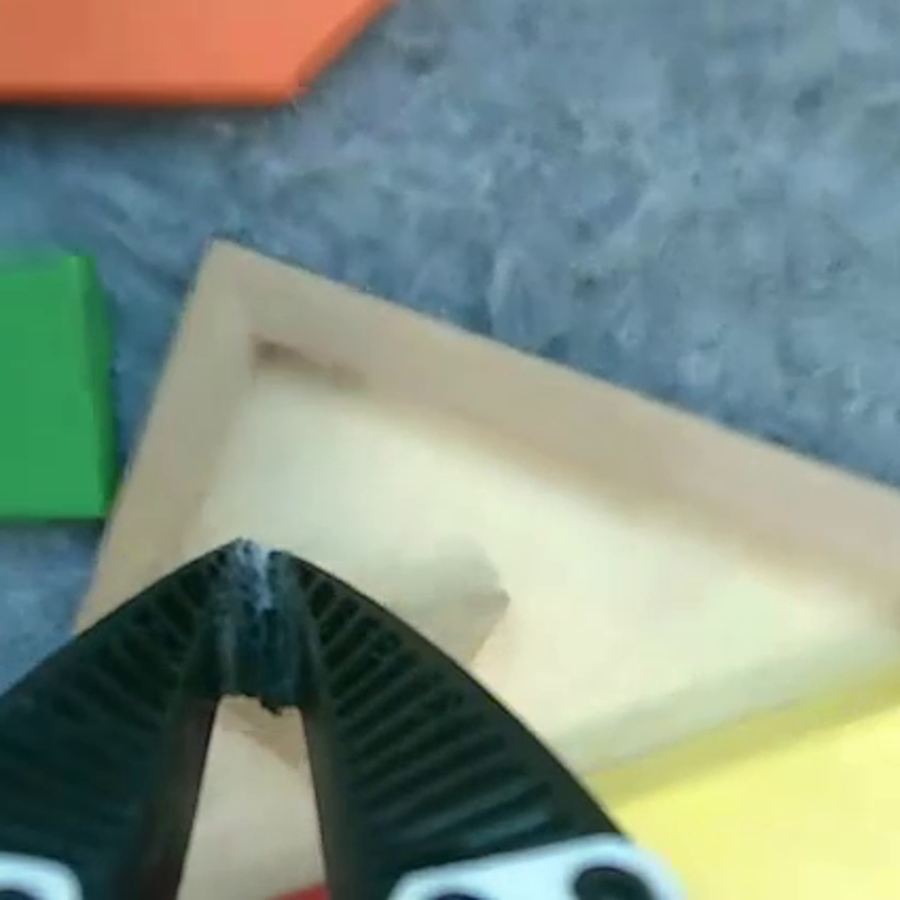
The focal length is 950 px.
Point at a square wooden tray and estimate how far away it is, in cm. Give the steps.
Pixel: (702, 577)
Edge pixels: (144, 431), (852, 683)
Apparent size = sqrt((852 - 144)^2 + (683 - 431)^2) = 752 px
True size ≈ 9.4 cm
Depth = focal length * true size / apparent size = 950 * 9.4 / 752 = 11.9 cm
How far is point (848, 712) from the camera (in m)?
0.12
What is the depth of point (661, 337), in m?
0.12
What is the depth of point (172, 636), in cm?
10.5
